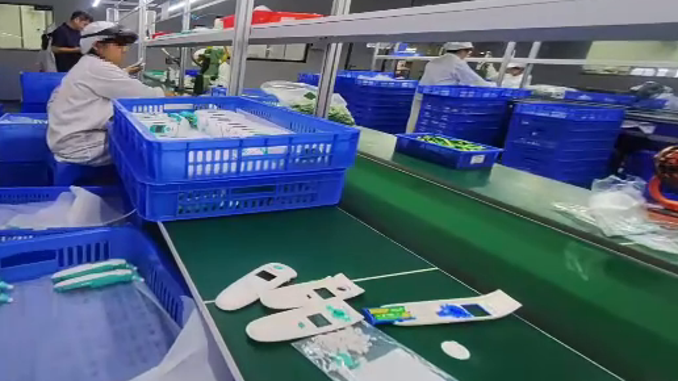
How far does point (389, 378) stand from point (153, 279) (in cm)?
33.1

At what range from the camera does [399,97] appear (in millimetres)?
2123

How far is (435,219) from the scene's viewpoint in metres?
0.85

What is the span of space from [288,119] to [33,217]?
0.65 metres

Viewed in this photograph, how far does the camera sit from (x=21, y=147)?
0.97 metres

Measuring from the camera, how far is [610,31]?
190.8 centimetres

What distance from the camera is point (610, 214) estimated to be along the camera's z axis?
0.87 meters

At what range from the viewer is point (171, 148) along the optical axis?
52.0cm

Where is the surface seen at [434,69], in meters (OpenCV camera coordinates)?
(0.390, -0.683, 1.887)

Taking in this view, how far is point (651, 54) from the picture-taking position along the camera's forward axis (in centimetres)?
182.7

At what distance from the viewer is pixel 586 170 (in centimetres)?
172.1

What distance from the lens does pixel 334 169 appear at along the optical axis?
0.72 m

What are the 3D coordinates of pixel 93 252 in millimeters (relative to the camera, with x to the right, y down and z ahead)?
(-370, 139, 578)

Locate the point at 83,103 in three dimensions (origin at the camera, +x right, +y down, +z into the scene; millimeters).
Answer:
(-652, -291, 907)
